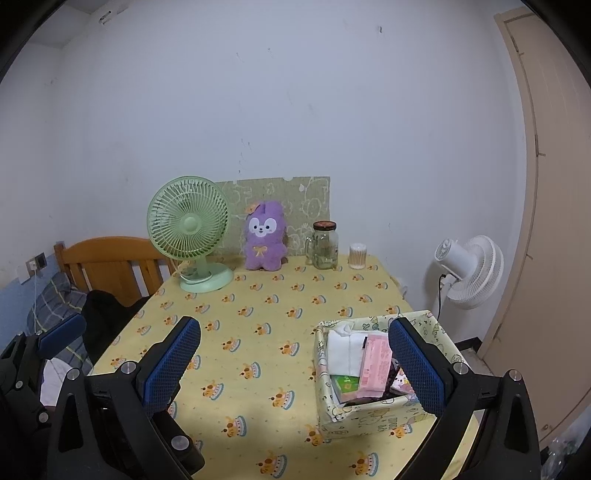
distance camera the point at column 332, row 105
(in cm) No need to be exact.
~63 centimetres
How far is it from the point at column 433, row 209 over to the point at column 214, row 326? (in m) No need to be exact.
~0.85 metres
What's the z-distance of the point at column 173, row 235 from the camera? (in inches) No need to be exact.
~19 inches
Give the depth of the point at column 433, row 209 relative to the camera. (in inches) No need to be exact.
~30 inches
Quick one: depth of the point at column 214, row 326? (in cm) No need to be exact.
~47 centimetres
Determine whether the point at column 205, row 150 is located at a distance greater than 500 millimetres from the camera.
yes
